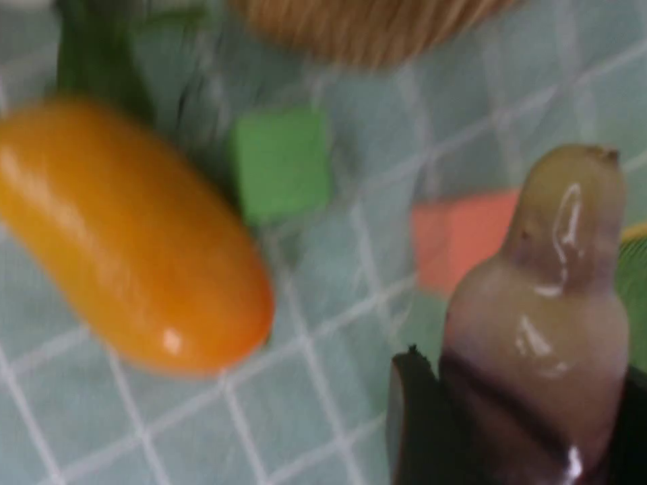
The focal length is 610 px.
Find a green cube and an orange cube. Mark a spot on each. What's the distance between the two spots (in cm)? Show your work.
Green cube: pixel (278, 137), depth: about 23.0 cm
Orange cube: pixel (457, 226), depth: about 25.2 cm
Difference in the image plane: about 8.1 cm
Depth difference = 25.2 - 23.0 = 2.2 cm
Distance = sqrt(difference in the image plane^2 + depth difference^2) = sqrt(8.1^2 + 2.2^2) = 8.4 cm
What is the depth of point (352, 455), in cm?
29.1
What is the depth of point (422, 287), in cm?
29.0
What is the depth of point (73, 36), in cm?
24.1
